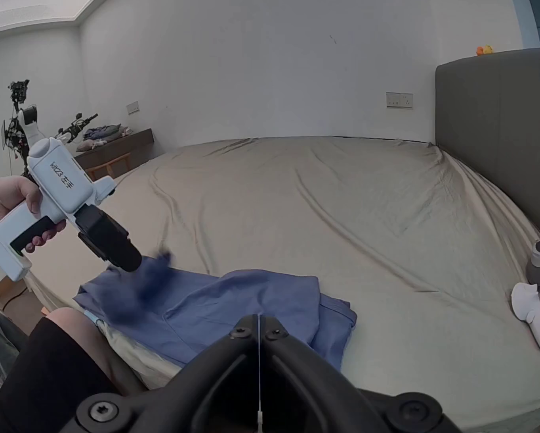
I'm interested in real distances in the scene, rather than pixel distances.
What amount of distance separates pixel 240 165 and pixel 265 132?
2.131 ft

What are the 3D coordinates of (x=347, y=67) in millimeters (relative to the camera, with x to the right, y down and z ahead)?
(485, -912, 1141)

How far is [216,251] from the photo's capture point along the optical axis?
45.4 centimetres

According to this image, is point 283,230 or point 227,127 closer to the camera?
point 283,230

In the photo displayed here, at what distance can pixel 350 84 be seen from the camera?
1192mm

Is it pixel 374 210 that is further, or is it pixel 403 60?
pixel 403 60

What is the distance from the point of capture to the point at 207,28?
121.1 cm

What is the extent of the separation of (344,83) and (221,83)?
84.8 centimetres

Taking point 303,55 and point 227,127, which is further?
point 227,127

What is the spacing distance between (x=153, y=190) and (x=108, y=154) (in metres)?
0.979

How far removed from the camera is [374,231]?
44.6cm

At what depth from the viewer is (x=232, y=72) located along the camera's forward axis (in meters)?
1.354

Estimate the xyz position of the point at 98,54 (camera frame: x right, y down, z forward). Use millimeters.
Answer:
(-1749, -1705, 1459)

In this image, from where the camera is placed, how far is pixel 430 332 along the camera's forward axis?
0.747 feet

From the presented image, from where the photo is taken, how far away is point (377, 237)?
426 millimetres

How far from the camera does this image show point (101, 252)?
23.4 cm

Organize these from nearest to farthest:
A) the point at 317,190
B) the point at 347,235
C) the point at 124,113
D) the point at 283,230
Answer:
the point at 347,235
the point at 283,230
the point at 317,190
the point at 124,113

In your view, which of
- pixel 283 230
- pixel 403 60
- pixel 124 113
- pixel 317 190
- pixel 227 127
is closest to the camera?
pixel 283 230

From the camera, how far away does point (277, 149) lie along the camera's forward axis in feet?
3.872

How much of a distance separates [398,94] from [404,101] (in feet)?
0.190

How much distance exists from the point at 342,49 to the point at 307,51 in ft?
0.735

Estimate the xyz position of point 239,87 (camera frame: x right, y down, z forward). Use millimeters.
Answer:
(-207, -900, 1403)

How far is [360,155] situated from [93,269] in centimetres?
107.1
